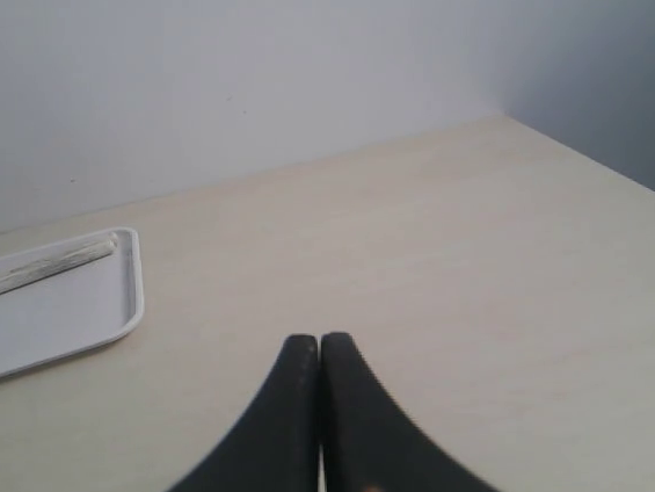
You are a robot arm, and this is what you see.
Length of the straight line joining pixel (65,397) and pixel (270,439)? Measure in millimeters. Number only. 380
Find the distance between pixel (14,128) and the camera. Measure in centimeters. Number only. 58.9
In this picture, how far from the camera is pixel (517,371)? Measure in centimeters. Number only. 37.4
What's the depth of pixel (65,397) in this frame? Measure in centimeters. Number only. 40.6
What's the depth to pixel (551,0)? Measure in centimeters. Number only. 66.8
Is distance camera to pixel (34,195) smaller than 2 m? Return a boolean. true
